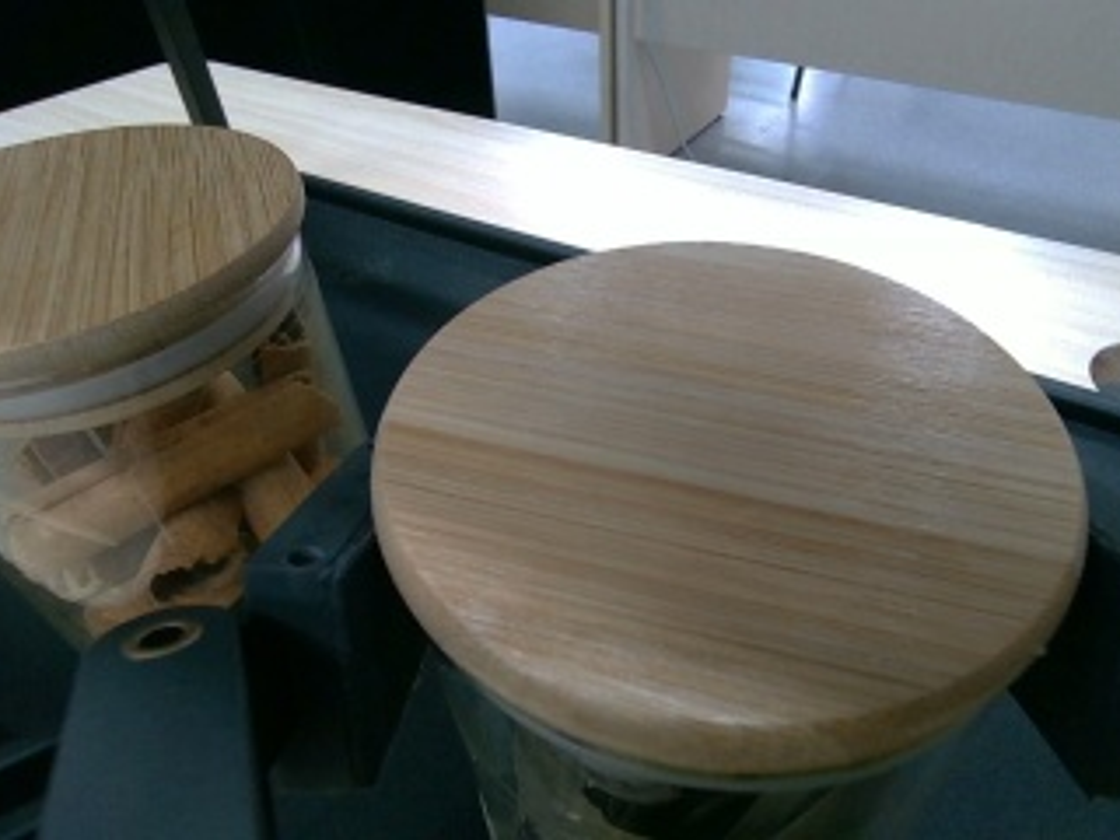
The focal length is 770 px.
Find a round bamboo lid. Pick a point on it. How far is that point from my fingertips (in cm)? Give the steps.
Where the fingertips would meet: pixel (686, 466), depth ≈ 11.2 cm
Round bamboo lid: pixel (729, 502), depth ≈ 6.7 cm
Ahead = object depth - fingertip depth = 6.7 - 11.2 = -4.5 cm
Right of the fingertips ≈ 0.0 cm
Down from the fingertips ≈ 0.0 cm
Straight-line distance = √(ahead² + right² + down²) = √((-4.5)² + 0.0² + 0.0²) = 4.5 cm
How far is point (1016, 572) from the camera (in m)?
0.06
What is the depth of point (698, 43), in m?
1.66
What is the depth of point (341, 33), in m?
1.02
